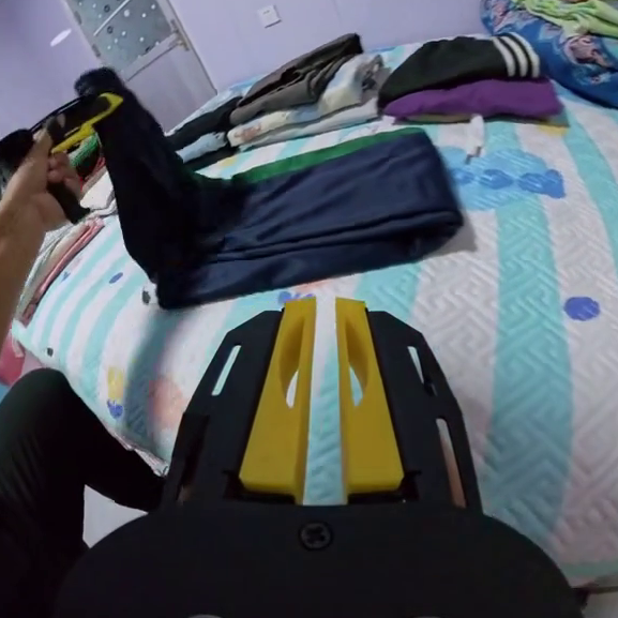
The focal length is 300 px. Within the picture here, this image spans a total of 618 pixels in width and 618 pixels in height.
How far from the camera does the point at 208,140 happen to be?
65.1 centimetres

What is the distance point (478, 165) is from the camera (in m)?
0.34

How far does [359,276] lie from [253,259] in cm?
12.2

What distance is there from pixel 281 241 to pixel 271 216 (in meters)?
0.06

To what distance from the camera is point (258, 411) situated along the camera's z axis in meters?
0.08

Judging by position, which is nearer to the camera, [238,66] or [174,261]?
[174,261]

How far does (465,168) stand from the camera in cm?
34.9

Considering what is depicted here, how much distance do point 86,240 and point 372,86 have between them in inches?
31.81

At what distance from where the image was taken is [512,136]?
0.36m

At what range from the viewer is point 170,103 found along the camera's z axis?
1.60 m

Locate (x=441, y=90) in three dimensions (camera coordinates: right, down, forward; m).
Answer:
(0.226, -0.374, 0.409)

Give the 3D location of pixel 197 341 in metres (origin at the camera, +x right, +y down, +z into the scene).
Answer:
(-0.122, 0.035, 0.319)

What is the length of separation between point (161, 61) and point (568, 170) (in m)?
2.10

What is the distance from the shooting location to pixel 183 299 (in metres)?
0.35

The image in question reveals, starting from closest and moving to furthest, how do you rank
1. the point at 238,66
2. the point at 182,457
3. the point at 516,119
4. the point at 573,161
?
the point at 182,457 < the point at 573,161 < the point at 516,119 < the point at 238,66

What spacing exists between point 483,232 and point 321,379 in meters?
0.22

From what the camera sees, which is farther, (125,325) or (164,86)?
(164,86)

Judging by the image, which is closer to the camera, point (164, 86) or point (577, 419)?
point (577, 419)

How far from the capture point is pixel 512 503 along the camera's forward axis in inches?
5.59

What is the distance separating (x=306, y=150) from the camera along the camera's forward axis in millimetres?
536

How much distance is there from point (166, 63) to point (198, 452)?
2.16m

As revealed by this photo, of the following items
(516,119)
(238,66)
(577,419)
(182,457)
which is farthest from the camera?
(238,66)

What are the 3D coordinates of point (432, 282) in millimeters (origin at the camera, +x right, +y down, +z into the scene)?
(111, -24, 260)
